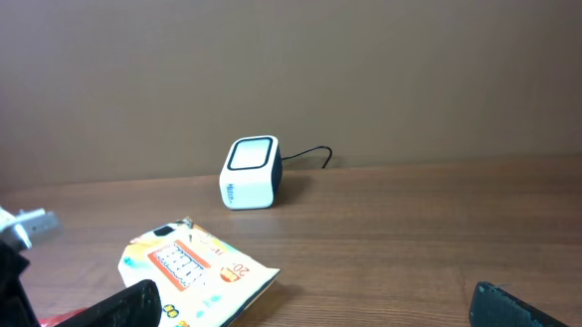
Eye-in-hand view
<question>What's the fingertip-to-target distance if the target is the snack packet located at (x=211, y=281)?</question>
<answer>My estimate: 27.8 centimetres.</answer>
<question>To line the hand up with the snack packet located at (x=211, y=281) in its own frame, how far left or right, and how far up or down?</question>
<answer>The gripper should go 11.1 centimetres to the left and 17.0 centimetres down.</answer>
